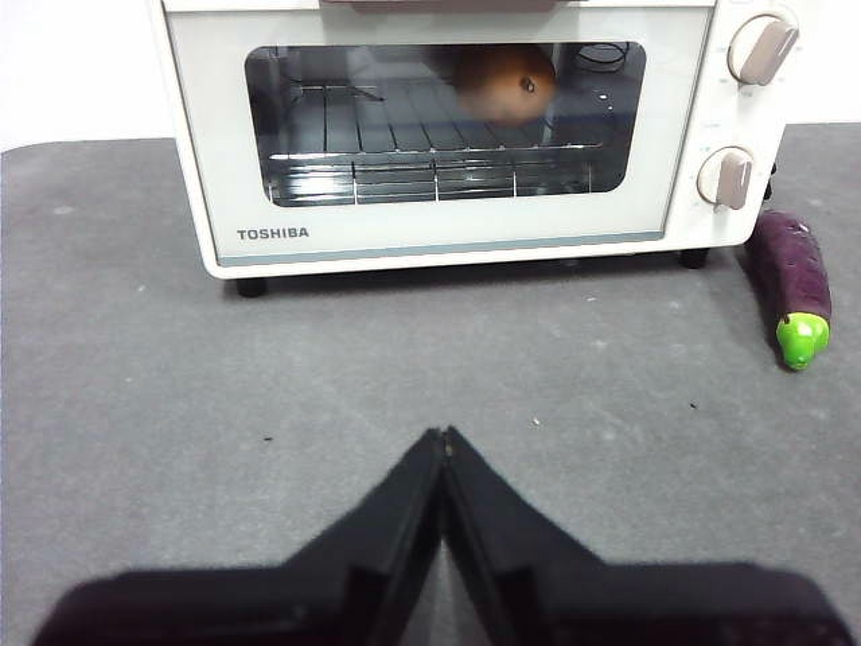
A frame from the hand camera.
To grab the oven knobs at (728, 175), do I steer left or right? right
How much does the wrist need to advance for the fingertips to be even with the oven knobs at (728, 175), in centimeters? roughly 28.4 centimeters
